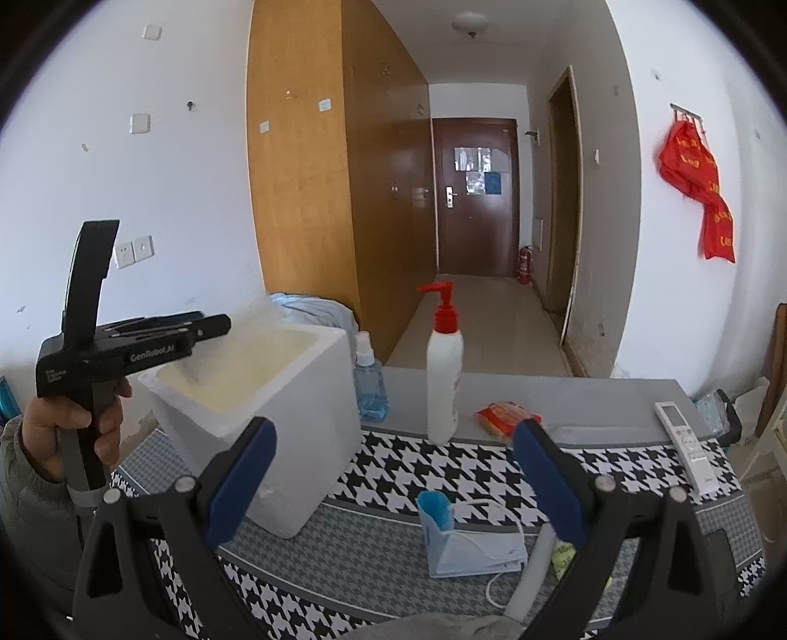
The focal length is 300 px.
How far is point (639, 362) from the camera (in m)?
1.079
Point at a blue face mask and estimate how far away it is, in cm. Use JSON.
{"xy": [472, 546], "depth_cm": 22.0}
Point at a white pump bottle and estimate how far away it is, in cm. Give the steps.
Location: (444, 374)
Edge pixels: (426, 364), (462, 362)
Size in the image = √((462 − 426)² + (364 − 362)²) = 36 px
Physical size ≈ 4.0 cm
Depth = focal length × physical size ÷ size in the image = 300 × 4.0 ÷ 36 = 33.3 cm
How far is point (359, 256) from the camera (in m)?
1.430
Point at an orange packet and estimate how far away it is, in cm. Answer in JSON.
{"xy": [506, 415], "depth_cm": 36.8}
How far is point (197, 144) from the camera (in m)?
0.940
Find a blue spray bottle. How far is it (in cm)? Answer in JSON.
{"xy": [369, 379], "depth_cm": 39.1}
